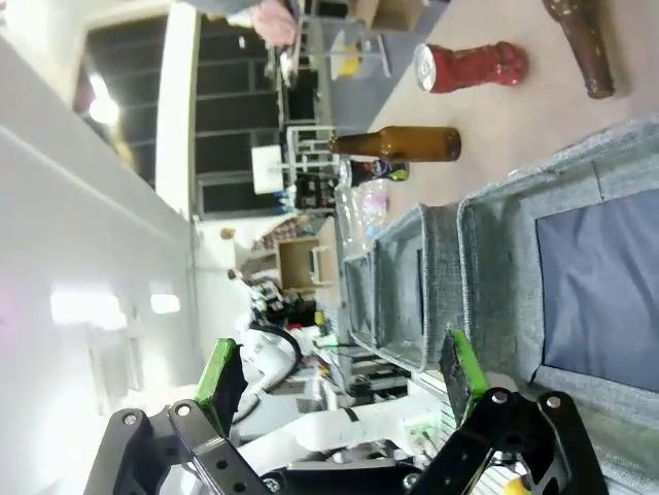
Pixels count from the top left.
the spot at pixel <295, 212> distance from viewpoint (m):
5.4
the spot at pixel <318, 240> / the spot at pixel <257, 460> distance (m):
1.8
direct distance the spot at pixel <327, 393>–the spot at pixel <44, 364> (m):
1.9
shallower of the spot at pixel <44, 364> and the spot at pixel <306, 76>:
spot at pixel <44, 364>
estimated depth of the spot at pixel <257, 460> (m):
0.9
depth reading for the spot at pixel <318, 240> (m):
2.6
